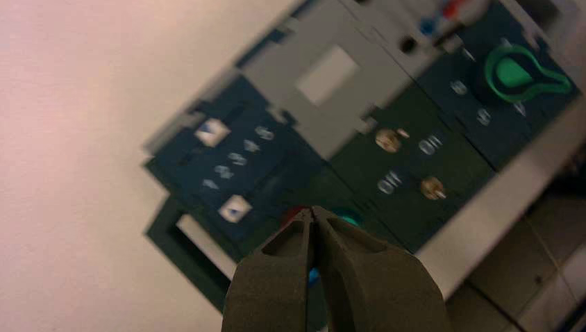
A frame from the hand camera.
Operator: Say how far the surface at 491,298 is from the surface at 447,105. Answer in centimetres.
Robot: 33.8 centimeters
Operator: Say how far the surface at 275,121 is from the surface at 116,219. Answer in centimetres.
Robot: 22.0 centimeters
Operator: Say how far the surface at 106,248 is from the surface at 104,58. Answer in centimetres.
Robot: 21.0 centimeters
Operator: For this image, determine the depth of the surface at 116,219. Answer in centimetres.
Robot: 33.0 centimeters
Operator: How far from the camera would you say the surface at 212,162 is, in centimetres?
Robot: 24.7 centimeters
Operator: Estimate the camera's range to the surface at 106,248. Answer in centimetres.
Robot: 33.0 centimeters
Operator: Is it the surface at 275,121 or the surface at 491,298 that's farther from the camera?
Robot: The surface at 491,298
